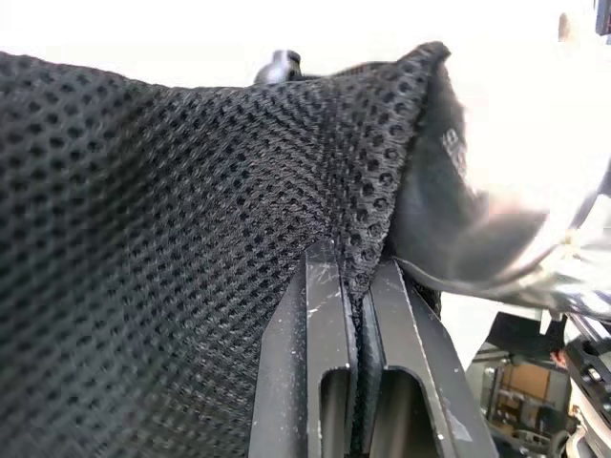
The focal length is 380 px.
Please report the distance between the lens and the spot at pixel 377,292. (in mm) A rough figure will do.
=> 66 mm
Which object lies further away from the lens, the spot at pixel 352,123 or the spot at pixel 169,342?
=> The spot at pixel 169,342
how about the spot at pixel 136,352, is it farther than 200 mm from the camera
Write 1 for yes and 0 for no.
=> 0
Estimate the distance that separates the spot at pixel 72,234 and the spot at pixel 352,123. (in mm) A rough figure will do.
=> 65 mm
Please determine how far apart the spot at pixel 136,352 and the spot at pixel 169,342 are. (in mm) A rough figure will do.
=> 8 mm
